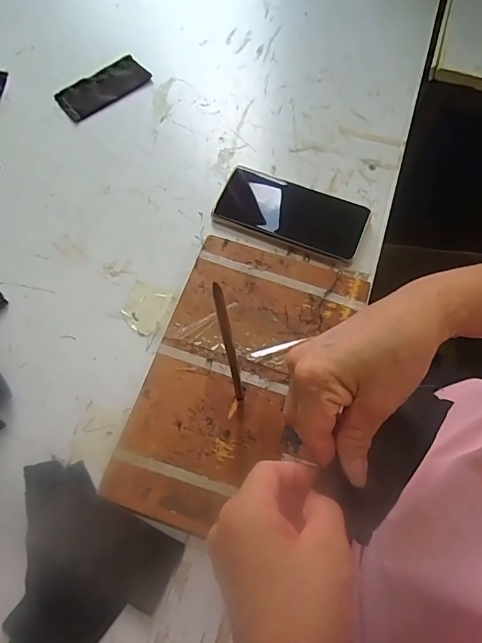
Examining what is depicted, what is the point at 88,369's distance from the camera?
0.418 meters

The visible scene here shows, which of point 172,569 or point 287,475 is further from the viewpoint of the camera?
point 172,569

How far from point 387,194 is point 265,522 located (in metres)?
0.410

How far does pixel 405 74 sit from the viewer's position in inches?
21.91

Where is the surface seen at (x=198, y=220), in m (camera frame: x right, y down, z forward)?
(-0.048, -0.112, 0.481)

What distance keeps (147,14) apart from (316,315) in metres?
0.510

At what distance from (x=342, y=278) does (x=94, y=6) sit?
53.8cm

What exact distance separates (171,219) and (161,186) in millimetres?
50

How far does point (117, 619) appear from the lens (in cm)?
34.6

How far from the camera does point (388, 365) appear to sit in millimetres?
230

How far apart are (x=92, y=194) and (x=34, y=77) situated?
0.704ft

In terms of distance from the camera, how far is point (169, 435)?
384mm

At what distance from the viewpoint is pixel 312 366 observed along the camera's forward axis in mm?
231

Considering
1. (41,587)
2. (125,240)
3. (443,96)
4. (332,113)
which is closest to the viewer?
(41,587)

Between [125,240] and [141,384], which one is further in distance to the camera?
[125,240]

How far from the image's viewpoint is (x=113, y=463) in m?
0.373

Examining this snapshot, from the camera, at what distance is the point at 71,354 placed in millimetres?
423

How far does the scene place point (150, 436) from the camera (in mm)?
383

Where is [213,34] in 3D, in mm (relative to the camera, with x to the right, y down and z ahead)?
(-37, -394, 591)

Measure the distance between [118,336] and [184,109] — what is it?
0.310 metres

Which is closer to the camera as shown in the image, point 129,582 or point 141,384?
point 129,582

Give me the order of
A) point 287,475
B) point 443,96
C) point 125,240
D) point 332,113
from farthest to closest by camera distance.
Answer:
point 443,96 → point 332,113 → point 125,240 → point 287,475

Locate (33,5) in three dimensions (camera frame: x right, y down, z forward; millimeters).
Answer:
(-301, -458, 625)
